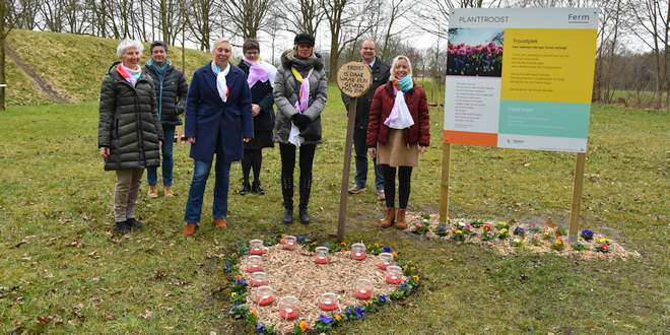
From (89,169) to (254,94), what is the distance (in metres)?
4.02

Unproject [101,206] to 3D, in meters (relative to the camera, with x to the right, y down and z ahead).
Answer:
(-3.03, 0.51, 6.58)

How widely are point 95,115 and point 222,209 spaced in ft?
45.6

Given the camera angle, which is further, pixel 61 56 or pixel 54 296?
pixel 61 56

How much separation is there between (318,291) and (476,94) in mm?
2841

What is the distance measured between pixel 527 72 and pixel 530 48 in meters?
0.25

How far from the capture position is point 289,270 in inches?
183

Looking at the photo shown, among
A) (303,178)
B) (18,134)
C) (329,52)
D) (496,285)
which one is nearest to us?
(496,285)

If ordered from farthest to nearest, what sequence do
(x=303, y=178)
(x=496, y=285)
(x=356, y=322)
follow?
(x=303, y=178), (x=496, y=285), (x=356, y=322)

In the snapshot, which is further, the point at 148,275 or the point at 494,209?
the point at 494,209

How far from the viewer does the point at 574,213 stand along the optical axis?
5.54 meters

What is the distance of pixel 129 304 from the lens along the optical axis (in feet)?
13.0

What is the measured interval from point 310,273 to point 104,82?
2.84 m

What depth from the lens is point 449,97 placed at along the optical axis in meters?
5.65

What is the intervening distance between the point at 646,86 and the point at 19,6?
38.3m

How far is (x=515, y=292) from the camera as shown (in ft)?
14.3

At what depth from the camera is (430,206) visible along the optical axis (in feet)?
23.5

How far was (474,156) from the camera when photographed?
1120 centimetres

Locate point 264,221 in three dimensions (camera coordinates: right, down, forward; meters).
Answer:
(-0.86, 0.66, 6.16)

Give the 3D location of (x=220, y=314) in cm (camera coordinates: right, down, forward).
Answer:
(-87, 111, 385)

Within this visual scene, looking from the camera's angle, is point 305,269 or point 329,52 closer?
point 305,269

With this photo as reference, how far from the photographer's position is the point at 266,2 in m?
35.0

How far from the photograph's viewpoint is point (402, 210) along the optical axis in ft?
19.6
